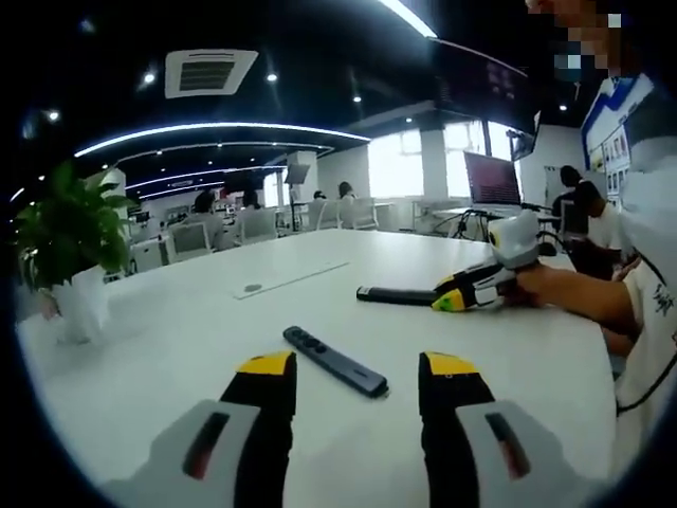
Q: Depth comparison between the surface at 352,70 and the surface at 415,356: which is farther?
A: the surface at 352,70
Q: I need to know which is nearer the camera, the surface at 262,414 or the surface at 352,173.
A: the surface at 262,414
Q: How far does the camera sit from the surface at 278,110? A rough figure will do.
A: approx. 3.3 meters
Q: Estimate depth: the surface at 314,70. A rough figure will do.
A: approx. 2.3 meters
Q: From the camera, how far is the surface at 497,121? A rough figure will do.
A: approx. 0.7 meters
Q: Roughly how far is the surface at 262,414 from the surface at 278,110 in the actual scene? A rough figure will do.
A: approx. 4.5 meters
